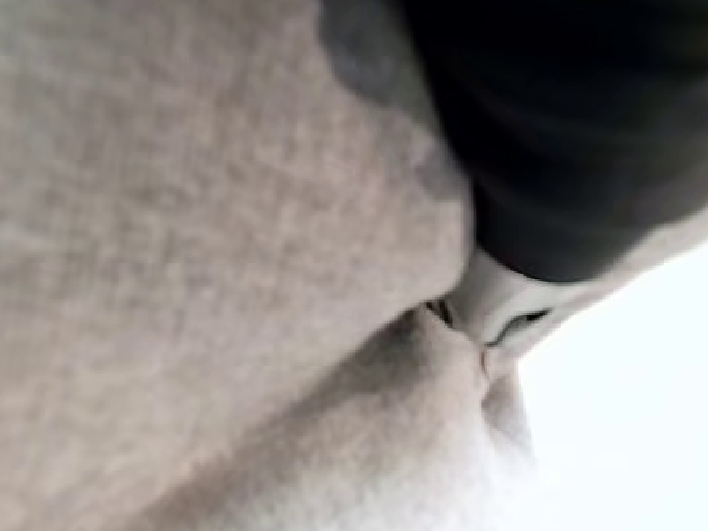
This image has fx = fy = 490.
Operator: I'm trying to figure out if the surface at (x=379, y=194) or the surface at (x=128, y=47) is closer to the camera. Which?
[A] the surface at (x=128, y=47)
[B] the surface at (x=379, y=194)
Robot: A
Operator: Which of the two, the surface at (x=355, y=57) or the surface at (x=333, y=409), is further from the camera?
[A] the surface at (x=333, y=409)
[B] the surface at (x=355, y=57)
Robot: A
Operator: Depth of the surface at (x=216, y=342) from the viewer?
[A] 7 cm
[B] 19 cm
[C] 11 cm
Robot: A
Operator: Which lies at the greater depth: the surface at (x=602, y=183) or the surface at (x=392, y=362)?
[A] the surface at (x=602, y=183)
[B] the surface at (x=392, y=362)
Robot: B
